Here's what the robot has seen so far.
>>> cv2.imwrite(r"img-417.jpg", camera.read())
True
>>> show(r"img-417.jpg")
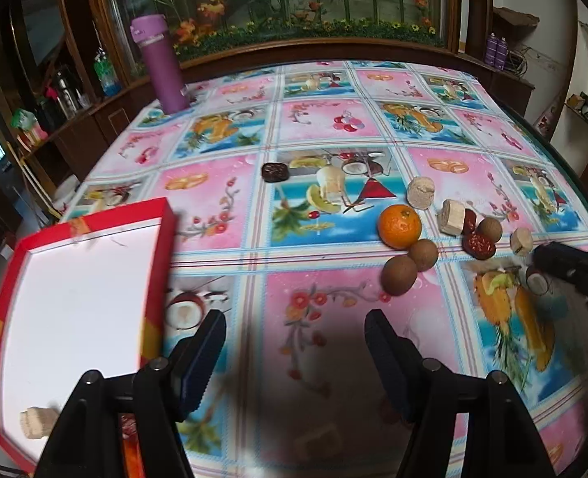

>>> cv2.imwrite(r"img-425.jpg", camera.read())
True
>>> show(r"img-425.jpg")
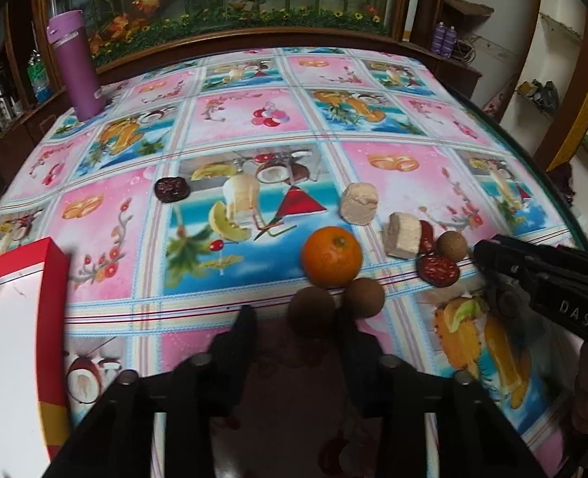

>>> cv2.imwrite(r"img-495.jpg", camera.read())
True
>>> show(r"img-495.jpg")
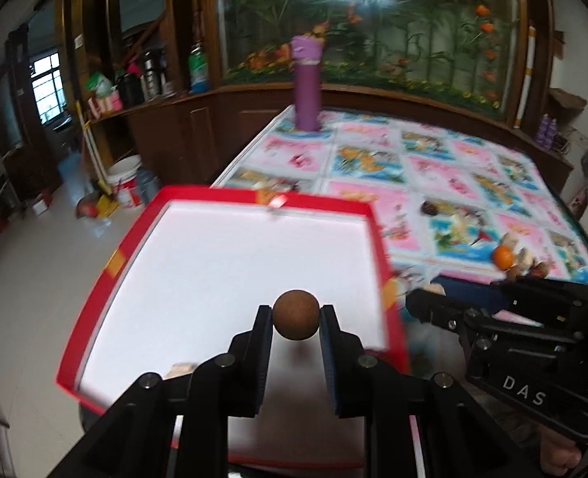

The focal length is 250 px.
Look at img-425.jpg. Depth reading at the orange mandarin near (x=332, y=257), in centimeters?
12.1 centimeters
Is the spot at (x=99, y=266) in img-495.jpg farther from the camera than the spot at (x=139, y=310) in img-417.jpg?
Yes
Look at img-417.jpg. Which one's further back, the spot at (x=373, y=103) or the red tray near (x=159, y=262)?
The spot at (x=373, y=103)
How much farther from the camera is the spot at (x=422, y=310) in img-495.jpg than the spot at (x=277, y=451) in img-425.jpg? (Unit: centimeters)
4.4 centimeters
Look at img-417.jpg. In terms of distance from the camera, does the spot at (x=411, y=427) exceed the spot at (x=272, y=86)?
No
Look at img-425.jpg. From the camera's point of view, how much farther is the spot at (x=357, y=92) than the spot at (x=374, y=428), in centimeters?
22.1 centimeters
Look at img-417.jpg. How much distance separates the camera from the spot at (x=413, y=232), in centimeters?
15.9 centimeters
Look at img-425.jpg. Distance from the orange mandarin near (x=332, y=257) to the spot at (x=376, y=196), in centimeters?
5.6 centimeters
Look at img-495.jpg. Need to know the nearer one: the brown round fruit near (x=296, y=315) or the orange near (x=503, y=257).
The brown round fruit
